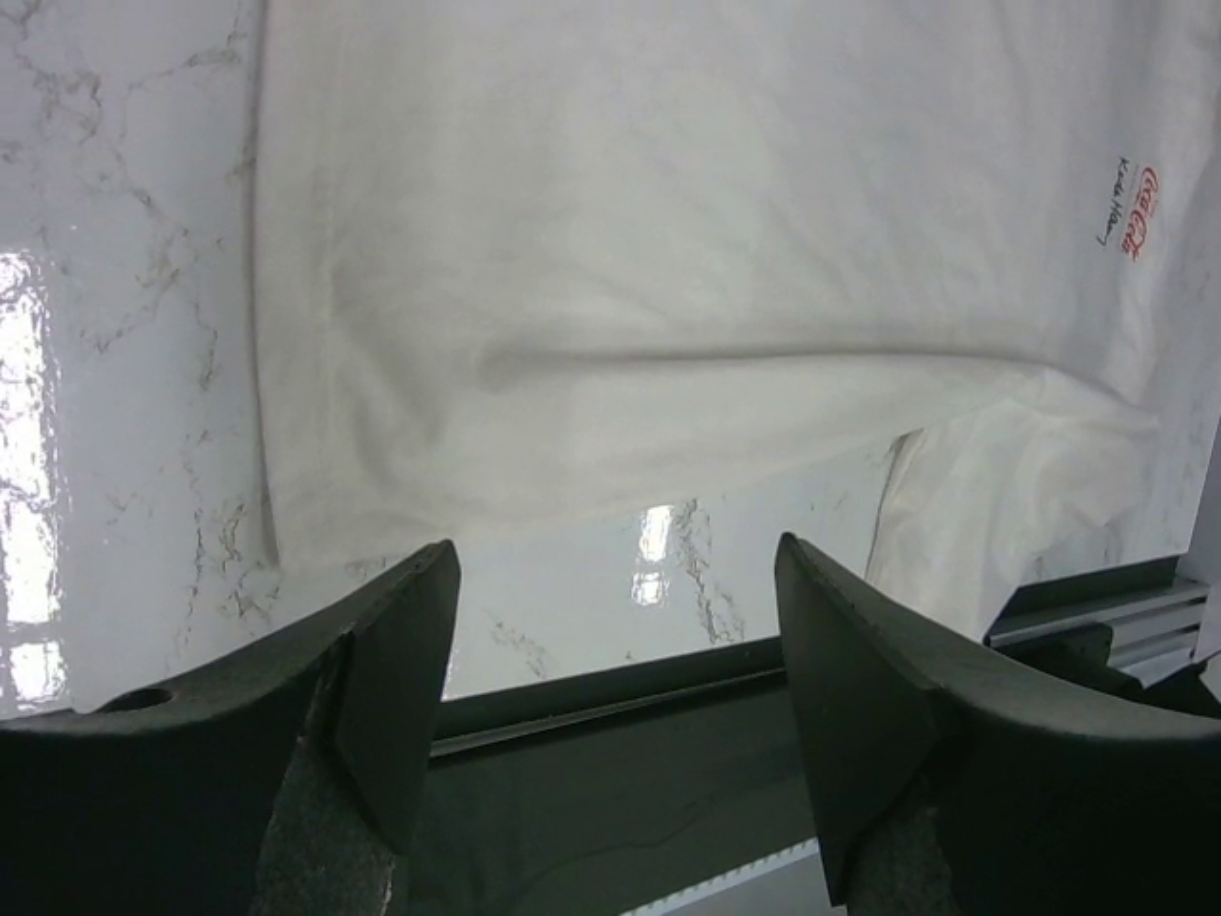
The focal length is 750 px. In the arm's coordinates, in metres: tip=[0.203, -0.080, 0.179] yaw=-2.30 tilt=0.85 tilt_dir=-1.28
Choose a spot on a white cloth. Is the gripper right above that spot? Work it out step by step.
White cloth: pixel (596, 258)
Where the gripper would land: (394, 439)
Offset right in the picture ≈ 0.090 m
Offset up in the picture ≈ 0.073 m
Picture right, in the arm's axes = (cos(yaw), sin(yaw)) = (cos(-2.30), sin(-2.30)) = (-0.666, -0.746)
Picture up, in the arm's axes = (-sin(yaw), cos(yaw)) = (0.746, -0.666)
Move = offset right · picture right + offset up · picture up = 0.090 · (-0.666, -0.746) + 0.073 · (0.746, -0.666) = (-0.005, -0.116) m
Goal = tip + move = (0.203, -0.080) + (-0.005, -0.116) = (0.198, -0.196) m
Length of the move = √((-0.005)² + (-0.116)²) = 0.116 m
Lined up (within 0.02 m)? 0.116 ≥ 0.02, so no
